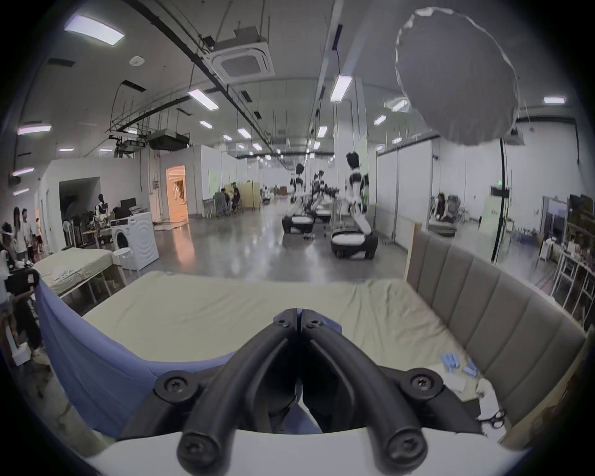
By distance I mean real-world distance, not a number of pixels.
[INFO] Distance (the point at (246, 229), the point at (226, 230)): 0.59 m
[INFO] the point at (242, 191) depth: 7.71 m
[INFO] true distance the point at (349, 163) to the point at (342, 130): 3.97 m
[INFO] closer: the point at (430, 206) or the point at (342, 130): the point at (430, 206)
